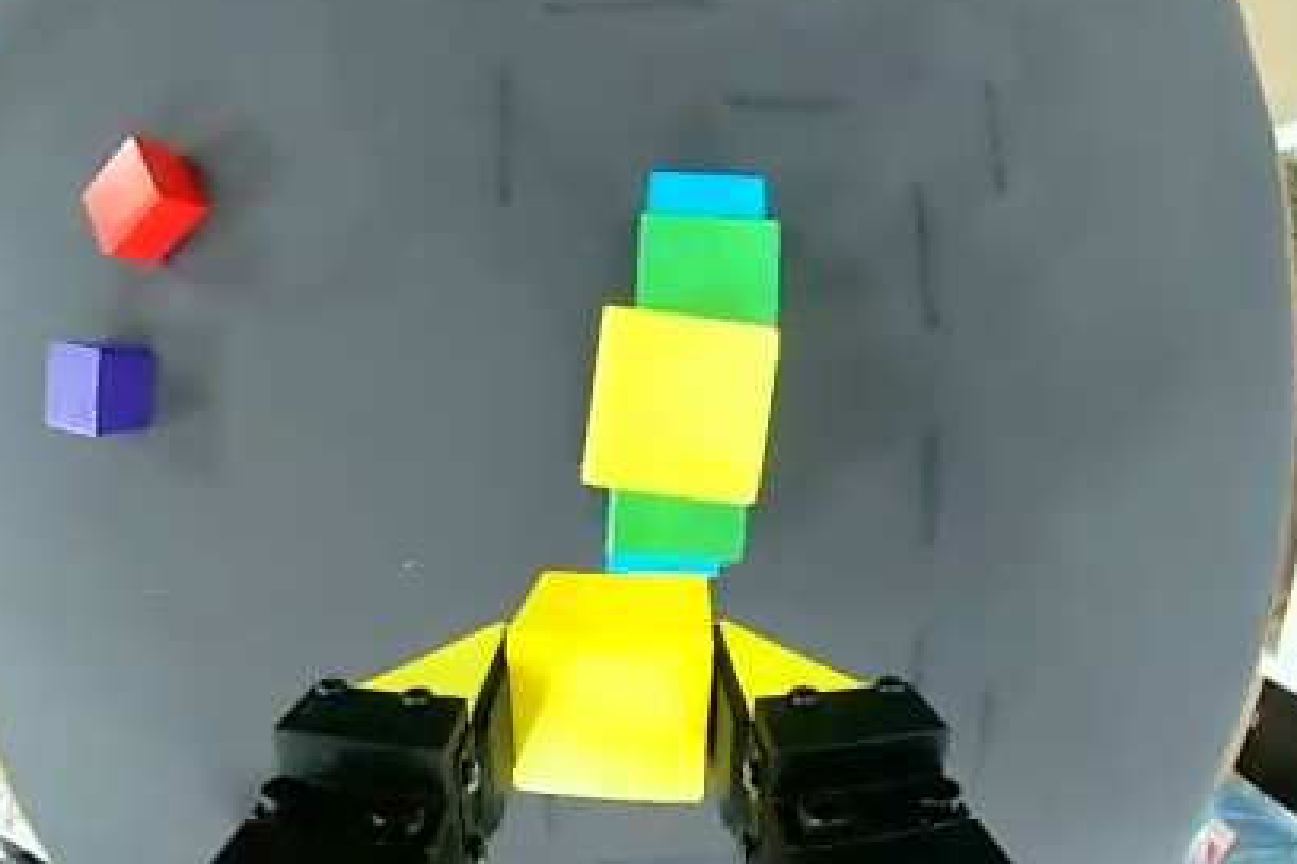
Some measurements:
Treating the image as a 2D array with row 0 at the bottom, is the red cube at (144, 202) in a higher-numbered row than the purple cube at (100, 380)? yes
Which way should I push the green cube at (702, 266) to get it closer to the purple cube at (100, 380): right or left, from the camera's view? left
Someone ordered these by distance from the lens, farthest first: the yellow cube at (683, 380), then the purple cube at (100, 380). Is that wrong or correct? wrong
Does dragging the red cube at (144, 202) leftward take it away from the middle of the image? yes
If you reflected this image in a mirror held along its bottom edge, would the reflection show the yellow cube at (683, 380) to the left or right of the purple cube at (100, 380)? right
